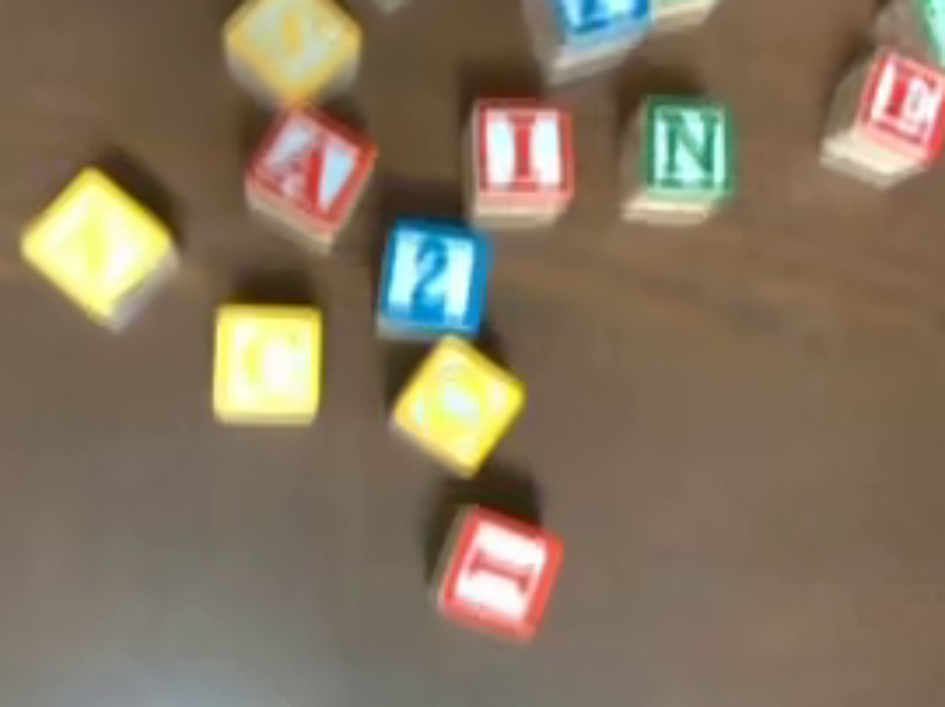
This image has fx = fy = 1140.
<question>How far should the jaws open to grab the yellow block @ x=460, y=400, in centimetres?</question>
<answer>3.1 centimetres</answer>
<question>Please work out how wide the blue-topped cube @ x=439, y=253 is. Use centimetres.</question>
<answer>3.0 centimetres</answer>
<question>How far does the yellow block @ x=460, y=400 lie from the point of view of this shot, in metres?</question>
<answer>0.339 metres</answer>
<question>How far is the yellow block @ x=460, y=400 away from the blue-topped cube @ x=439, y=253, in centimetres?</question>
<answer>4.4 centimetres</answer>
